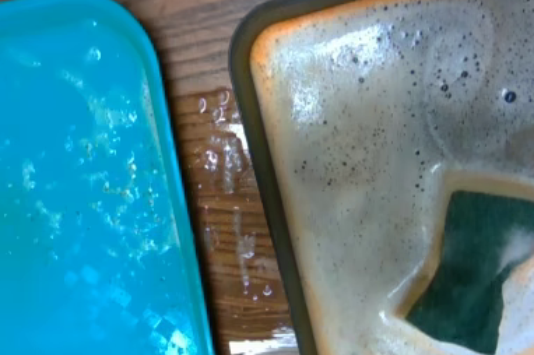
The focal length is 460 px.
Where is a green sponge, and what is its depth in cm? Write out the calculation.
Location: (481, 271)
Edges: (454, 343), (509, 198)
Size in the image = sqrt((509 - 454)^2 + (343 - 198)^2) = 155 px
Actual size: about 8.3 cm
Depth = focal length * actual size / size in the image = 460 * 8.3 / 155 = 24.6 cm
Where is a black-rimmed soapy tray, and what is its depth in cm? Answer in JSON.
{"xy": [277, 228], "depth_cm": 26.5}
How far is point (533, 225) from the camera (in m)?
0.22
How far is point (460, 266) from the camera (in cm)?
23.9
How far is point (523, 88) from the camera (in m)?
0.22
